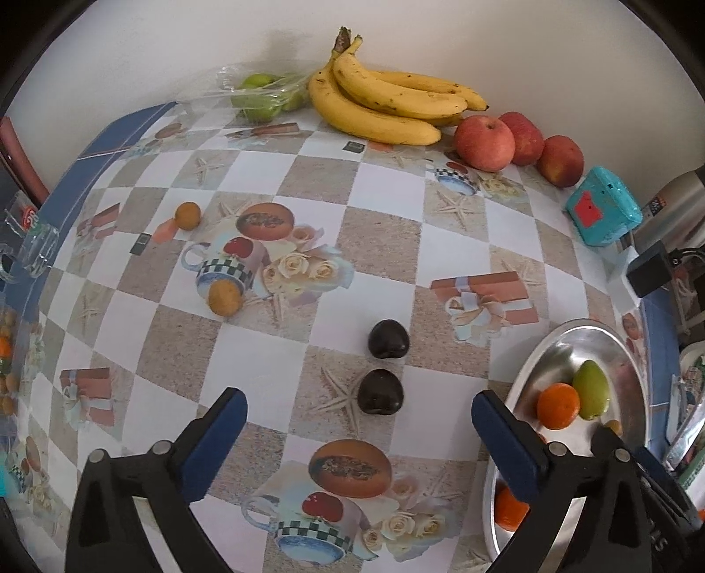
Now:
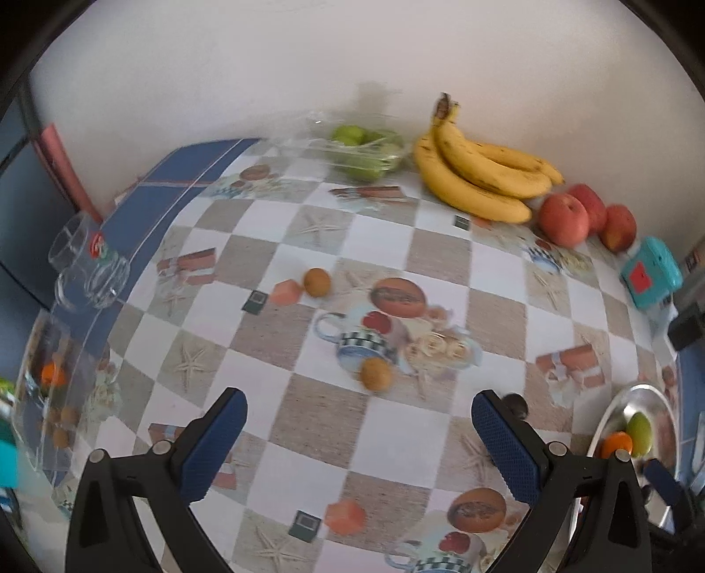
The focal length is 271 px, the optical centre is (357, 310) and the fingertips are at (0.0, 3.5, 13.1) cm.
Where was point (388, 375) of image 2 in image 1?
[231, 297]
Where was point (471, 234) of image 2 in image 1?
[362, 156]
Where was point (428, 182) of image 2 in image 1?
[322, 112]
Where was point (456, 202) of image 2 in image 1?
[348, 127]
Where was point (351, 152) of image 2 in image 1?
[247, 94]
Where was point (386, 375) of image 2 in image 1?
[229, 297]
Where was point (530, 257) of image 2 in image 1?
[435, 176]
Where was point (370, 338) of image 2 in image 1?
[229, 263]
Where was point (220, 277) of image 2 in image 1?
[119, 227]
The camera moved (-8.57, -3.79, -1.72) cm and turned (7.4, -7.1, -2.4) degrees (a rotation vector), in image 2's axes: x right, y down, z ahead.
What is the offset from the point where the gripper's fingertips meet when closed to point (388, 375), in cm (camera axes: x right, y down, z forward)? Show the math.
In image 1: (231, 297)
Lens distortion: too large to triangulate
Depth: about 19.5 cm
Right of the camera = (x - centre x) * depth / focal length = (388 - 357) * 19.5 / 271 = 2.2 cm
Down from the camera = (y - centre y) * depth / focal length = (375 - 310) * 19.5 / 271 = 4.7 cm
Offset = (right, down, depth) - fingertips = (2.2, 4.7, 19.5) - (0.0, 3.5, 13.1) = (2.2, 1.2, 6.4) cm
Between the fingers? no
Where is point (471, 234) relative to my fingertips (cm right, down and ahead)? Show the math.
In image 1: (362, 156)
Lens distortion: too large to triangulate
Depth: about 27.8 cm
Right of the camera: about 12.9 cm
Down from the camera: about -8.6 cm
Offset = (right, down, depth) - fingertips = (12.9, -8.6, 27.8) - (0.0, 3.5, 13.1) = (12.9, -12.1, 14.7) cm
Between the fingers? no
